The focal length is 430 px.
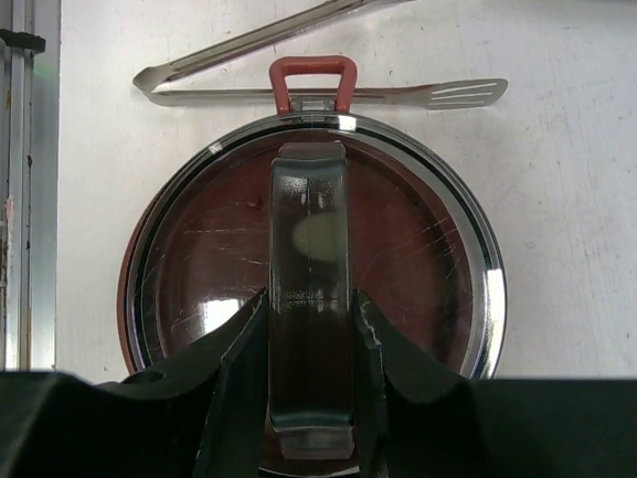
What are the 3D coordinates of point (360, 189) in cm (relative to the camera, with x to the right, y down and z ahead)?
(1.7, -2.0, 17.4)

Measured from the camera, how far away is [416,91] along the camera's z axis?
12.86 inches

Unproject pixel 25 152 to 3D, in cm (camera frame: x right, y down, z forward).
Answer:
(-24.0, -7.1, 36.1)

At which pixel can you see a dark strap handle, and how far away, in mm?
[308,227], 127 mm

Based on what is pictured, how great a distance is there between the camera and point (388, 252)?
170 millimetres

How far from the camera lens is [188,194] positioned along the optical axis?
16.8 centimetres

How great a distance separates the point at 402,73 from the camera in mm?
343

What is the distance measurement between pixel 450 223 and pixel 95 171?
11.21 inches

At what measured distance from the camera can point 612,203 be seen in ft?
1.033

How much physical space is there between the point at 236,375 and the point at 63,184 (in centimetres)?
32.2

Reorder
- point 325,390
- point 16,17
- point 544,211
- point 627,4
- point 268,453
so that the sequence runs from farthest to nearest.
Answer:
point 16,17
point 627,4
point 544,211
point 268,453
point 325,390

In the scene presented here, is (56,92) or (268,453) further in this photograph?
(56,92)

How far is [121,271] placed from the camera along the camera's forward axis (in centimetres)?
16.4

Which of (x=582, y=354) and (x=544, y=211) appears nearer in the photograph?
(x=582, y=354)

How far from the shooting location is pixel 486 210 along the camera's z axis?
31.8 cm

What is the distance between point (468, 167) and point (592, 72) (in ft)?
0.426

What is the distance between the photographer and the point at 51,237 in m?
0.339

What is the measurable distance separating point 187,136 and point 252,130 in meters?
0.190
